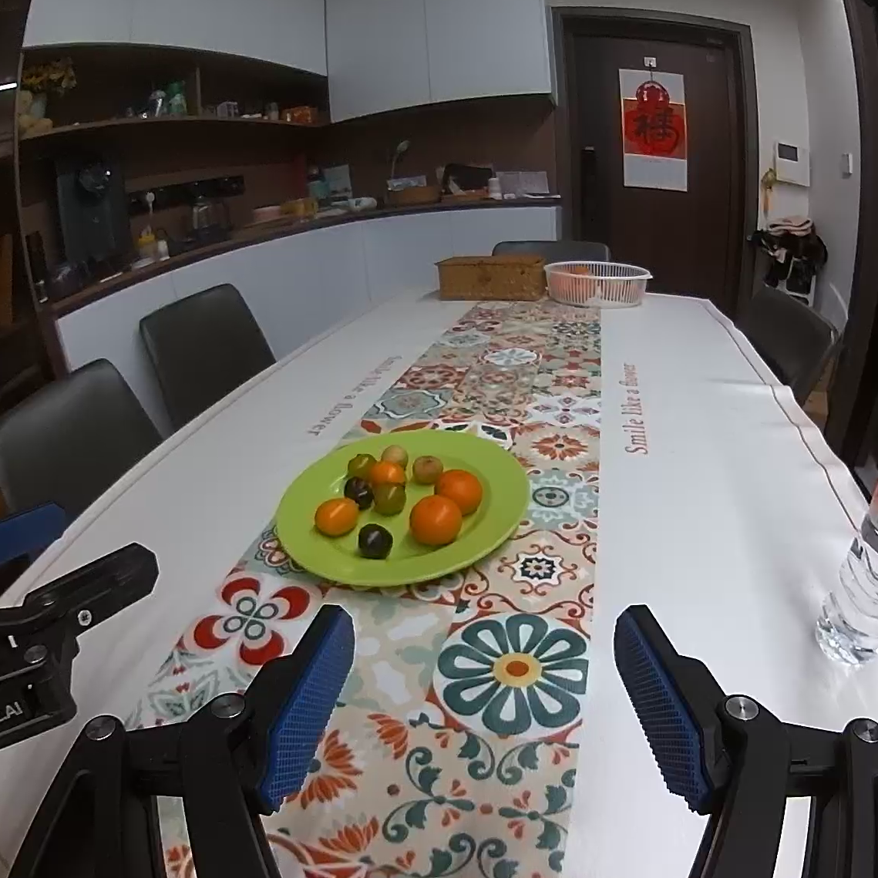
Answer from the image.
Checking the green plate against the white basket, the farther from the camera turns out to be the white basket.
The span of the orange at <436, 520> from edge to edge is 39 millimetres.
